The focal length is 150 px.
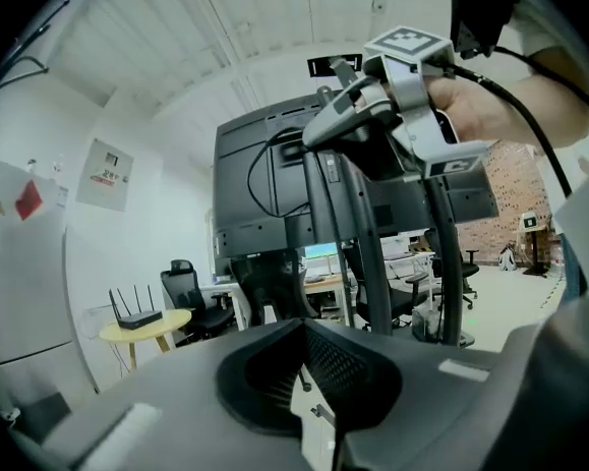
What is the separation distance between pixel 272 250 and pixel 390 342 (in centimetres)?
43.4

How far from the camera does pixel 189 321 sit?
49.47 inches

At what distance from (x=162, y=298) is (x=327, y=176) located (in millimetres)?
1845

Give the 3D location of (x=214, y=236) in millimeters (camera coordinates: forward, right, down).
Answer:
(573, -319, 2)

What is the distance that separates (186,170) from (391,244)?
3.287 metres

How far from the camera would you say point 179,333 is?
55.61 inches

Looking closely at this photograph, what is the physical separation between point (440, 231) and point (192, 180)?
2.984 m

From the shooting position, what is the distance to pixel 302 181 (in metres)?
0.499

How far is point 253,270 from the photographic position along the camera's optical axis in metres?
1.011

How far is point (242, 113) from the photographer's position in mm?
1726

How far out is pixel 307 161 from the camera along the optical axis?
479mm

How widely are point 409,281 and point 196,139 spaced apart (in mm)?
3148

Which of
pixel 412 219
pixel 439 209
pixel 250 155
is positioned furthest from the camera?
pixel 250 155

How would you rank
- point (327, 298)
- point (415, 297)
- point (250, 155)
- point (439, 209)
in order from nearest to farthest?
point (439, 209) → point (250, 155) → point (415, 297) → point (327, 298)

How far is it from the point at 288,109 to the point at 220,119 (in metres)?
1.862

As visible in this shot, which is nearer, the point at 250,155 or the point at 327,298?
the point at 250,155

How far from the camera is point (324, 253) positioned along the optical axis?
1.580 meters

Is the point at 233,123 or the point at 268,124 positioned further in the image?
the point at 233,123

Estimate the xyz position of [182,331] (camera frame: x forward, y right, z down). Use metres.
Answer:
(1.163, -1.115, 0.925)

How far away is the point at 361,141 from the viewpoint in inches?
5.75

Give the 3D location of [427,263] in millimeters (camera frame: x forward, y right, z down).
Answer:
(1499, 1639, 333)

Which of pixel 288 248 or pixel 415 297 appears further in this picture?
pixel 415 297

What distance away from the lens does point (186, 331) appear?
3.818 ft
